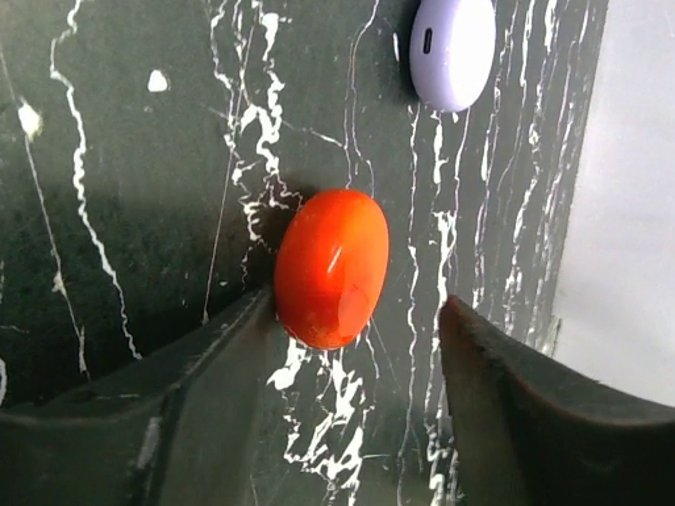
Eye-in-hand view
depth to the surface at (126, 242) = 11.0cm
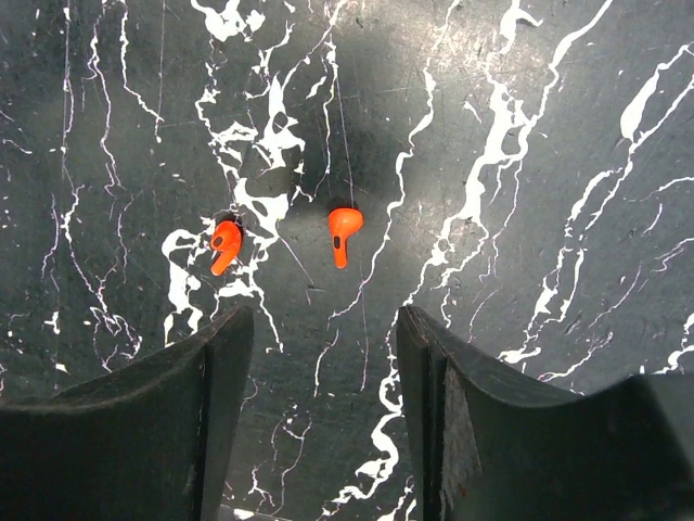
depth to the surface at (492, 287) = 22.8cm
